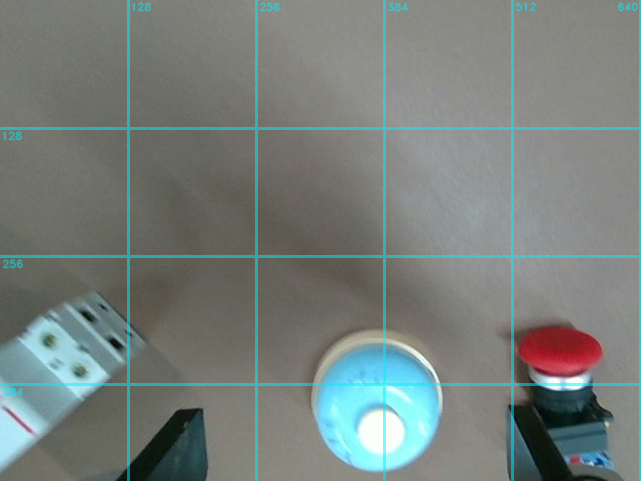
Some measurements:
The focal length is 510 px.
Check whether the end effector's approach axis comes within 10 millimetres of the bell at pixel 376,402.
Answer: no
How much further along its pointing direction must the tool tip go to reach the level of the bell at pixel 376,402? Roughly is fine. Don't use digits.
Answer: fifty-nine millimetres
